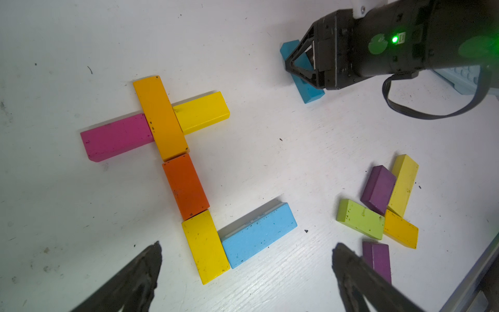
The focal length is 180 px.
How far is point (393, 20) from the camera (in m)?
0.145
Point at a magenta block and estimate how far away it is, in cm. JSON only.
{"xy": [116, 136], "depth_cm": 17.9}
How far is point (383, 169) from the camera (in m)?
0.255
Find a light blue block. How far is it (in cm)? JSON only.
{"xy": [259, 235], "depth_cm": 19.3}
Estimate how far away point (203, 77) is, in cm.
23.2
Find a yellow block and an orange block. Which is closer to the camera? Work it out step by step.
Yellow block: pixel (201, 112), depth ≈ 20.6 cm
Orange block: pixel (186, 186), depth ≈ 18.5 cm
Depths: 18.5 < 20.6
Closer to the camera: orange block
